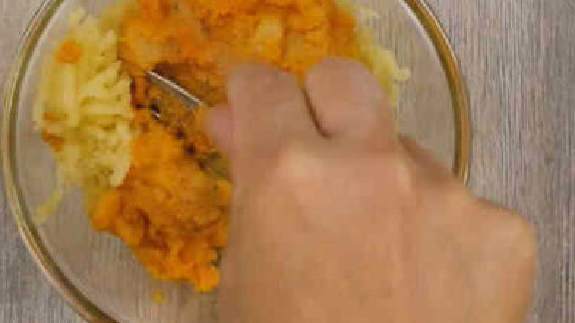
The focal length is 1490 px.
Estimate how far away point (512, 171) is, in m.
0.64
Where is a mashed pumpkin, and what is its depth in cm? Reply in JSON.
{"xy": [199, 57], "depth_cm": 56.7}
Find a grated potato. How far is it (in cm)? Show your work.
Location: (85, 110)
Edge pixels: (84, 200), (87, 13)
Apparent size = sqrt((87 - 84)^2 + (200 - 13)^2) = 187 px
True size ≈ 7.4 cm
Distance from the camera = focal length * true size / apparent size = 1490 * 7.4 / 187 = 59.0 cm
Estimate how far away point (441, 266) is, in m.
0.51
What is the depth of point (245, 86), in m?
0.52
